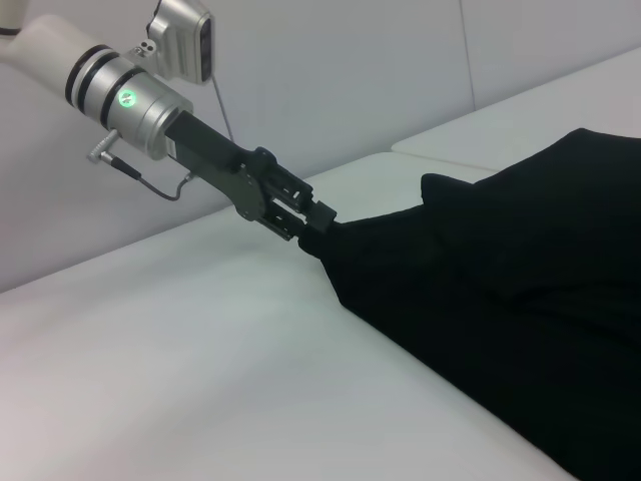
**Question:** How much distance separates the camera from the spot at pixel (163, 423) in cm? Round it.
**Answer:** 39

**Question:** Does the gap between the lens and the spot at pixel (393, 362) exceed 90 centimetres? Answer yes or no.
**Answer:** No.

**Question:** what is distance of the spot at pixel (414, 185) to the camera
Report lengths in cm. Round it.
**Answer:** 69

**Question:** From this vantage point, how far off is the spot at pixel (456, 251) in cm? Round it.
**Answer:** 50

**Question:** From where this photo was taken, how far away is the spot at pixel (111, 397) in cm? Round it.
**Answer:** 43

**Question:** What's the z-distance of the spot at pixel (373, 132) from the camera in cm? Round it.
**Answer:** 88

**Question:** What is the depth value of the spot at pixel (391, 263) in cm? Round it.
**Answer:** 51

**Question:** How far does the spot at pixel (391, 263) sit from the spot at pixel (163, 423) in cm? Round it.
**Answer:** 22

